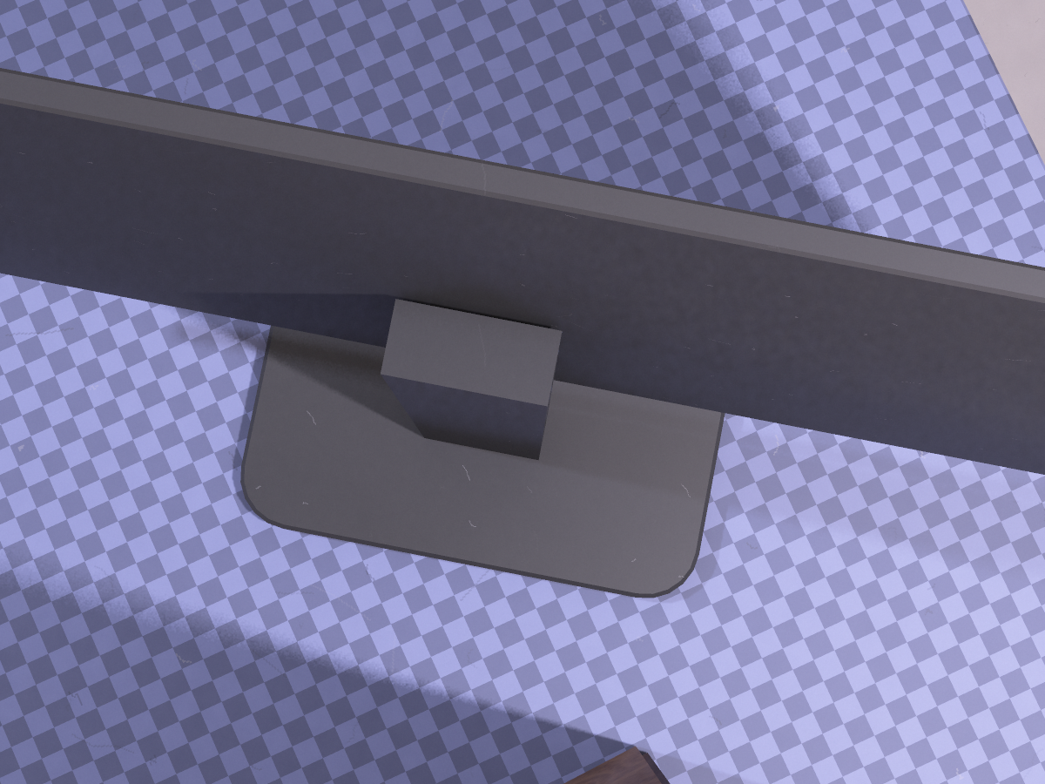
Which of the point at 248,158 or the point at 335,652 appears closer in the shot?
the point at 248,158

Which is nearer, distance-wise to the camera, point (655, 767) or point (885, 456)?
point (655, 767)

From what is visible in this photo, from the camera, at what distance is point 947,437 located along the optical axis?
0.679 meters

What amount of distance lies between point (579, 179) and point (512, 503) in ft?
1.492

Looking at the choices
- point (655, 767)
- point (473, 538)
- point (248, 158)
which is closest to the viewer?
point (248, 158)

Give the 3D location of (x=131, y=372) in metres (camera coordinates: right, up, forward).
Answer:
(-0.188, 0.009, 0.864)

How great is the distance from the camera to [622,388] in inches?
28.49

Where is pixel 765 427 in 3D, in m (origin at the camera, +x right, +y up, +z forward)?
(0.116, -0.017, 0.861)

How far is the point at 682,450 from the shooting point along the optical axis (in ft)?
2.789

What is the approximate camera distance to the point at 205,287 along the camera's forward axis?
0.662 metres

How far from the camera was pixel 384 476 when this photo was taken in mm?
849

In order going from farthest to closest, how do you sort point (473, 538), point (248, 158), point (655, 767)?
point (473, 538) > point (655, 767) > point (248, 158)

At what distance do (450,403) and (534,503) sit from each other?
21.5 centimetres

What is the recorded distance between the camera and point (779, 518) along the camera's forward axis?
2.812 ft

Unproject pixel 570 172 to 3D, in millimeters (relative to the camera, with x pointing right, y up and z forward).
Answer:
(23, 107, 874)

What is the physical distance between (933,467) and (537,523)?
19.1 centimetres

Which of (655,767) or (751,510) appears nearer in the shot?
(655,767)

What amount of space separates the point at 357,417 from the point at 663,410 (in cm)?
14.5

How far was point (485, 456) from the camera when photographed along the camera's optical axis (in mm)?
850

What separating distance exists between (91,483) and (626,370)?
315mm

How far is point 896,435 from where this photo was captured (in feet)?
2.312

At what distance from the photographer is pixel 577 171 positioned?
874 millimetres

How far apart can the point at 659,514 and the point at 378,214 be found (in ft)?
1.380
